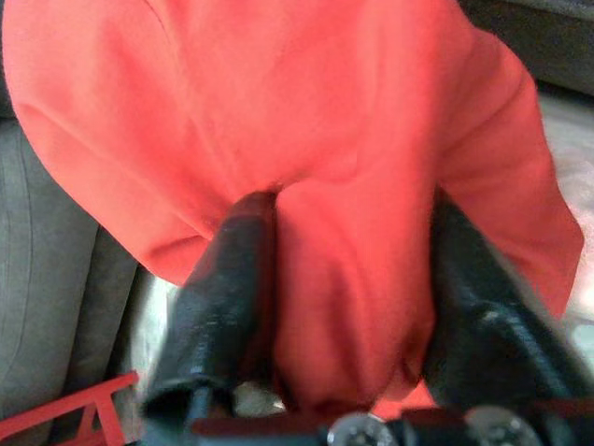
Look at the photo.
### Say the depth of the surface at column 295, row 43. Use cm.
7.8 cm

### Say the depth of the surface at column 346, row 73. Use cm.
7.7 cm

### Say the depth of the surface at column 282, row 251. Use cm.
7.3 cm

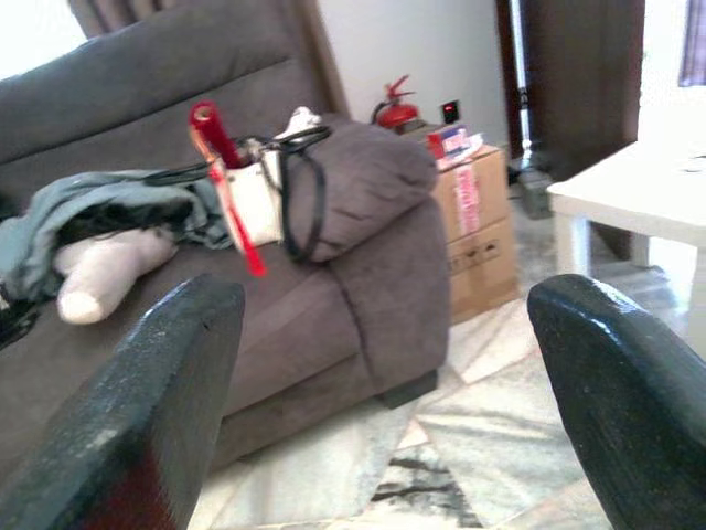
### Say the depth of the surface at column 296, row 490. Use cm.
90.0 cm

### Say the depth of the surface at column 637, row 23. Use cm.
92.5 cm

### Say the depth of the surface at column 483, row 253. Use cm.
110.5 cm

